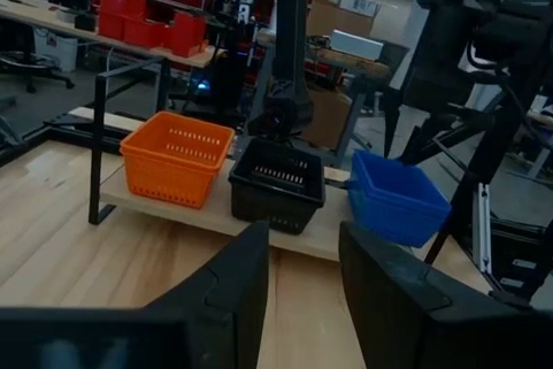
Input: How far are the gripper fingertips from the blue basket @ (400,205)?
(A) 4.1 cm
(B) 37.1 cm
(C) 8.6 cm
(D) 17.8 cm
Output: B
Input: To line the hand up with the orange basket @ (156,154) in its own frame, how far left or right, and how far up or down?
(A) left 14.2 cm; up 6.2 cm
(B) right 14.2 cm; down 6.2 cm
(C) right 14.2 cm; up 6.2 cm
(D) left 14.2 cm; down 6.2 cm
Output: D
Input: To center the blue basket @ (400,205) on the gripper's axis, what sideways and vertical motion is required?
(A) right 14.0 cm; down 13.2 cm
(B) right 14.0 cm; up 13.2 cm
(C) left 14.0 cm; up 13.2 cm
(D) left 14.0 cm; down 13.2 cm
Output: A
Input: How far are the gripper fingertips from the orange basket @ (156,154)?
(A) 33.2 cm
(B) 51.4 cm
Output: A
